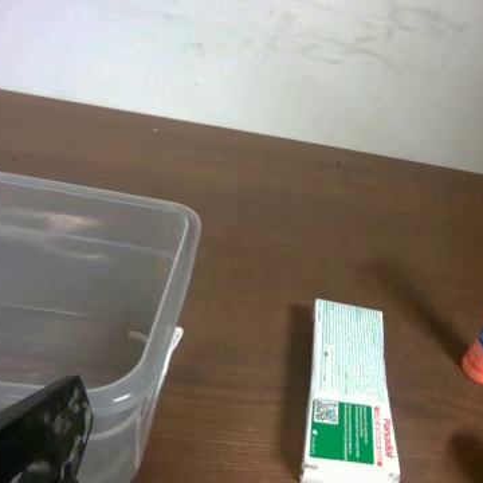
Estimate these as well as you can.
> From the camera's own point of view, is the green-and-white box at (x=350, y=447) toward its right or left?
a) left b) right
b
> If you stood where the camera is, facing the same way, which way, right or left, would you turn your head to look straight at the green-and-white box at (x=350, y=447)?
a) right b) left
a
